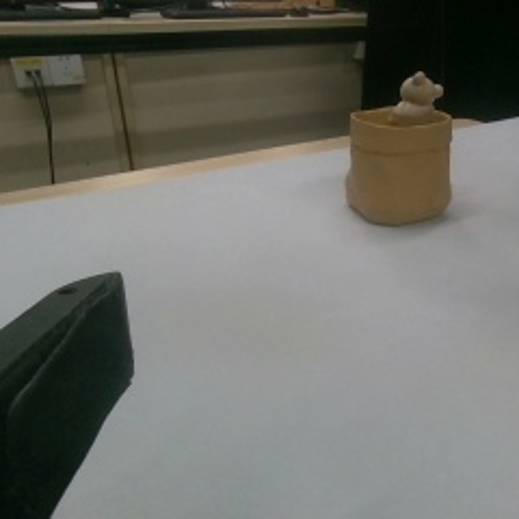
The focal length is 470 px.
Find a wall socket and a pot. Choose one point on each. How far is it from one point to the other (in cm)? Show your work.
Wall socket: pixel (48, 72), depth ≈ 125.4 cm
Pot: pixel (398, 167), depth ≈ 34.3 cm
Difference across the image ≈ 87.3 cm
Depth difference = 125.4 - 34.3 = 91.1 cm
Straight-line distance = √(difference across the image² + depth difference²) = √(87.3² + 91.1²) = 126.2 cm
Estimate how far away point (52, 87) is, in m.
1.29
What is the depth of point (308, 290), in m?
0.29
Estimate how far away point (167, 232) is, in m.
0.35
